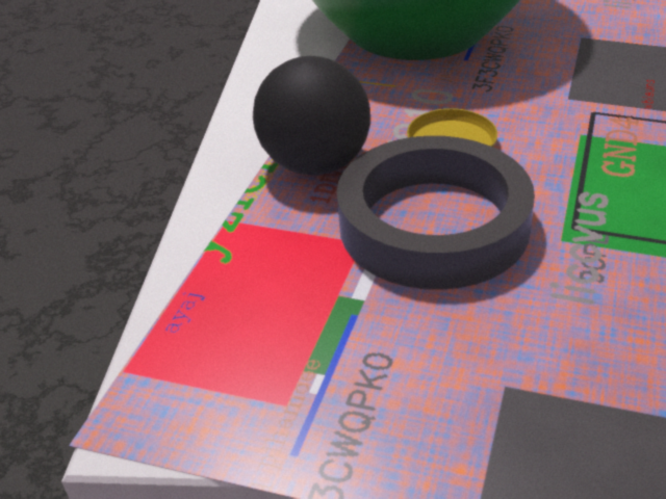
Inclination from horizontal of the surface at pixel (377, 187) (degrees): 90
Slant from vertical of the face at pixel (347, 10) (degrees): 31
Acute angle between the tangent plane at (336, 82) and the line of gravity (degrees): 54
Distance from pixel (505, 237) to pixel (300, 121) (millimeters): 126
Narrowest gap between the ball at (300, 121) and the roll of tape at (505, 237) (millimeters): 6
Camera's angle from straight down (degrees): 50
